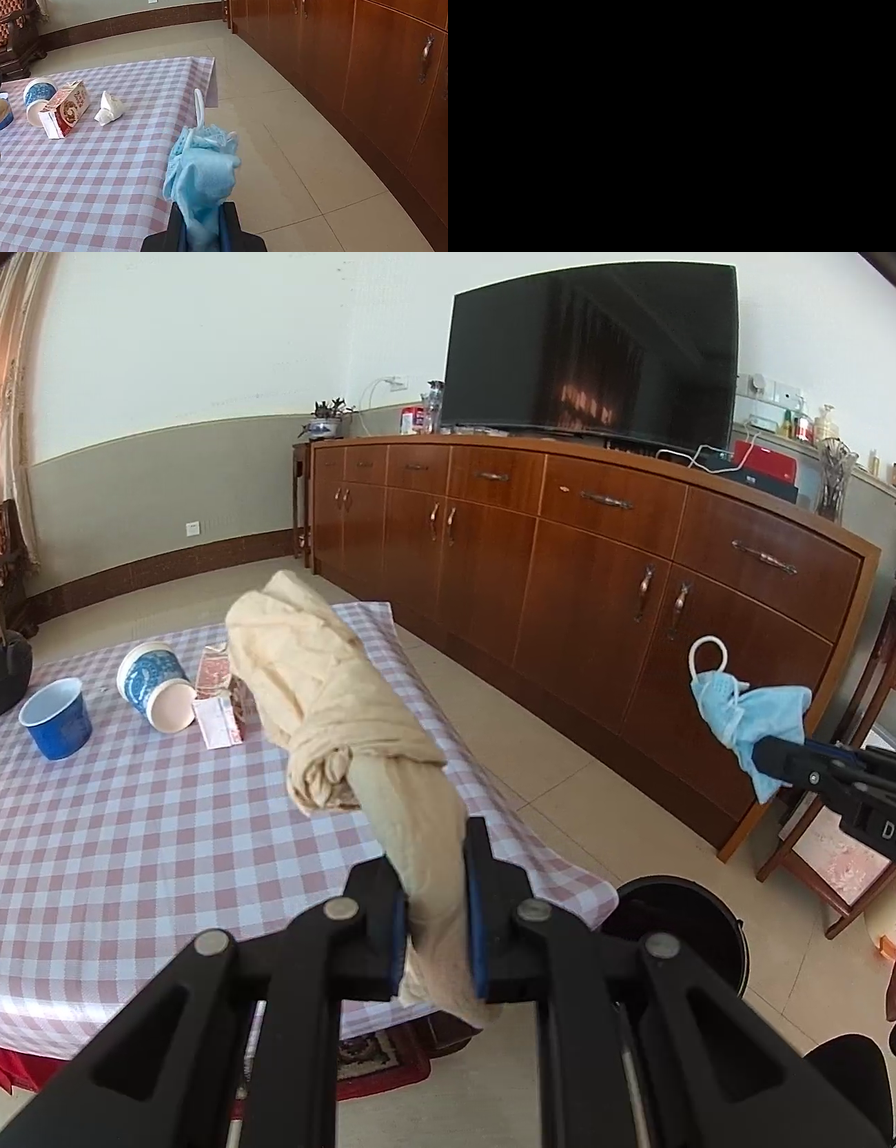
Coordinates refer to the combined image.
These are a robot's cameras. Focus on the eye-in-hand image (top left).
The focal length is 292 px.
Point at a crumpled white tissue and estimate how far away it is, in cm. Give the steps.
Location: (109, 109)
Endpoints: (100, 124), (116, 97)
Size in pixels = sqrt((116 - 100)**2 + (124 - 97)**2) = 31 px
Physical size ~ 4.9 cm
Depth = focal length * physical size / size in pixels = 292 * 4.9 / 31 = 46.2 cm
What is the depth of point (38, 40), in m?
2.362
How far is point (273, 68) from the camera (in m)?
1.671
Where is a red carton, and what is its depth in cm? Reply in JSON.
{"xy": [65, 110], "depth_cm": 43.4}
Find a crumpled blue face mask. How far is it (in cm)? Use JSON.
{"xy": [202, 174], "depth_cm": 10.4}
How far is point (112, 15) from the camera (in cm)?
256.0
